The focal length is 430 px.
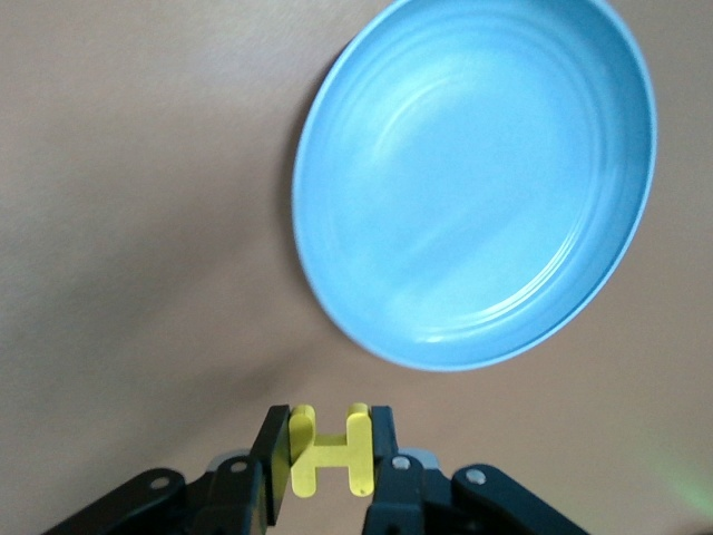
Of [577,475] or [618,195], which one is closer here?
[618,195]

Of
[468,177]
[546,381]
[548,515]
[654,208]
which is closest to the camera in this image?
[548,515]

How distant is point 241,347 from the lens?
23.4 cm

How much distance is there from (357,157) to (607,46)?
0.132 m

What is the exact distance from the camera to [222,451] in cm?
25.5

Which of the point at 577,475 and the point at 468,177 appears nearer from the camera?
the point at 468,177

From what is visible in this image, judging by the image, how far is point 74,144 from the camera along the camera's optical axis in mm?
181

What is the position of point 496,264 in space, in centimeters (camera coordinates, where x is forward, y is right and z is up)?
(25.0, 8.0, 0.3)

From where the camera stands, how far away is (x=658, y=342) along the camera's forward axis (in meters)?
0.324

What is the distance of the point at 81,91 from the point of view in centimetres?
17.5

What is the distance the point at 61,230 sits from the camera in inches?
7.52

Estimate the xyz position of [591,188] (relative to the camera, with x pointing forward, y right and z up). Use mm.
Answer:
(245, 133, 46)

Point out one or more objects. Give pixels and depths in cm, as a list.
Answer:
- plate (480,190): 23.2 cm

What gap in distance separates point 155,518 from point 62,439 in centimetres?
16.9

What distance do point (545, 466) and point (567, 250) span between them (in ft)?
0.627

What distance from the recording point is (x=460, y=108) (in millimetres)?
213

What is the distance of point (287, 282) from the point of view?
228 millimetres

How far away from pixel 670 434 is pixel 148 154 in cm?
45.0
